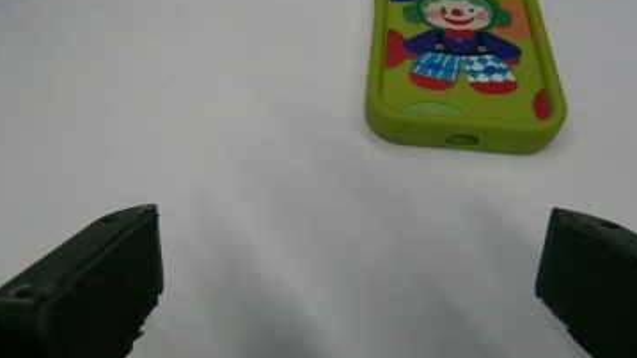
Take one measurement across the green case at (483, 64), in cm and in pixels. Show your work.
Physical size: about 7.4 cm
Edges: (369, 64), (554, 64)
Size in pixels = 554 - 369 = 185 px
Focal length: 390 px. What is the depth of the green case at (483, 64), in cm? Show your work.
Distance from the camera = focal length * physical size / size in pixels = 390 * 7.4 / 185 = 15.6 cm
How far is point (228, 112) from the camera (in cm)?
17.0
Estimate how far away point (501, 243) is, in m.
0.129
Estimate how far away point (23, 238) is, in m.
0.145
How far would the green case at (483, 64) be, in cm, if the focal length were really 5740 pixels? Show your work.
Distance from the camera = focal length * physical size / size in pixels = 5740 * 7.4 / 185 = 229.6 cm
